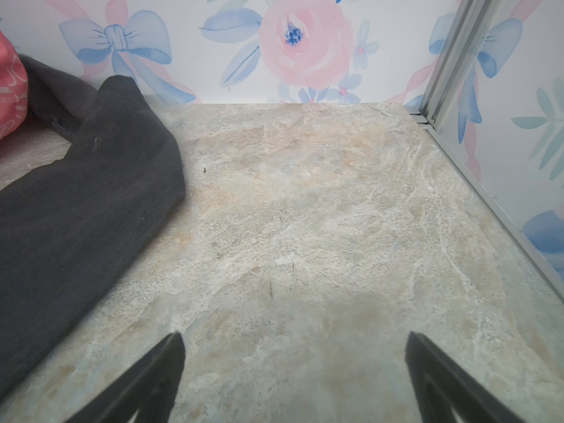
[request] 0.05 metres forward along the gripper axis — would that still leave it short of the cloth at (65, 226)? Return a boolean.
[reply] true
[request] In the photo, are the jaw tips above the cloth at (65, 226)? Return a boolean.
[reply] false
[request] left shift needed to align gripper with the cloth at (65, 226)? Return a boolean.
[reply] true
